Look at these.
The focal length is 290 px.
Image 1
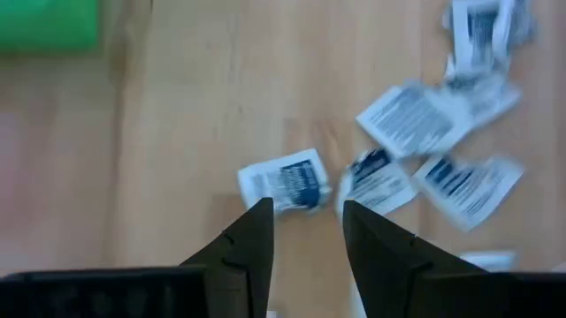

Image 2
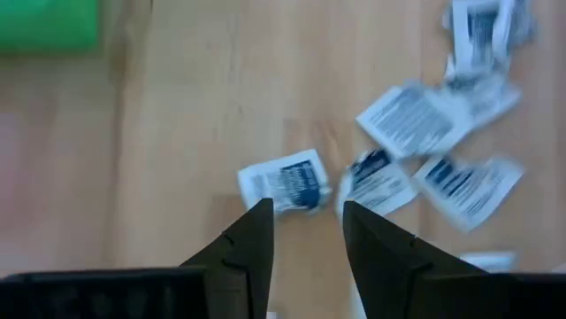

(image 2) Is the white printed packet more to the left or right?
right

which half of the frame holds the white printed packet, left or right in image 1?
right

